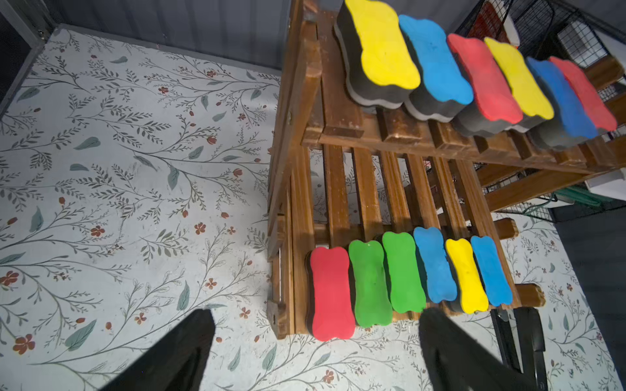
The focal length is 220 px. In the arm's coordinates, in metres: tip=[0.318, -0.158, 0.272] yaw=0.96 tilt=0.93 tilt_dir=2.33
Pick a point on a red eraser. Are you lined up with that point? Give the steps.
Red eraser: pixel (333, 316)
Going straight down, the gripper lands at: (283, 312)
Error right in the image ≈ 0.040 m
Error up in the image ≈ -0.003 m
Image right, in the arm's axes = (cos(yaw), sin(yaw)) = (cos(0.96), sin(0.96)) = (0.574, 0.819)
Image up, in the arm's axes = (-sin(yaw), cos(yaw)) = (-0.819, 0.574)
Move = error right × image right + error up × image up = 0.040 × (0.574, 0.819) + (-0.003) × (-0.819, 0.574) = (0.025, 0.031) m
Target = tip + move = (0.318, -0.158) + (0.025, 0.031) = (0.343, -0.127) m
Length of the move = √(0.025² + 0.031²) = 0.040 m
Lined up (within 0.02 m)? 0.040 ≥ 0.02, so no
